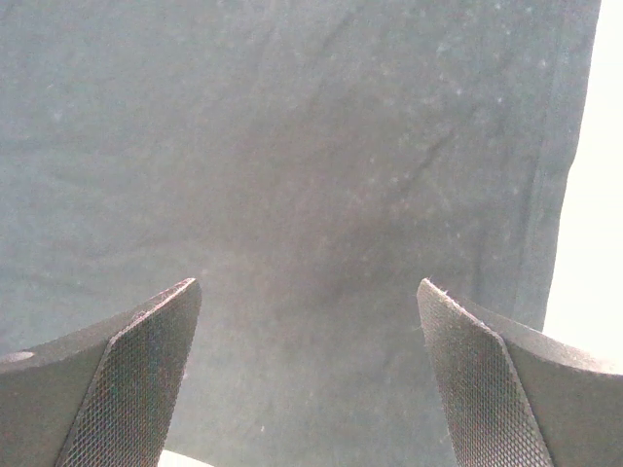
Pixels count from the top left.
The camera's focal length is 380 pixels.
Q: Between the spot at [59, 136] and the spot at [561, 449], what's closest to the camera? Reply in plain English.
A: Looks like the spot at [561, 449].
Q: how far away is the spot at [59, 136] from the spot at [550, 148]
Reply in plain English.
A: Somewhere around 14.6 inches.
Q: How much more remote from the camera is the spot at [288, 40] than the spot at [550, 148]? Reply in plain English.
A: 1.4 inches, approximately.
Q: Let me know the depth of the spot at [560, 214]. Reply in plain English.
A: Looks like 9.1 inches.
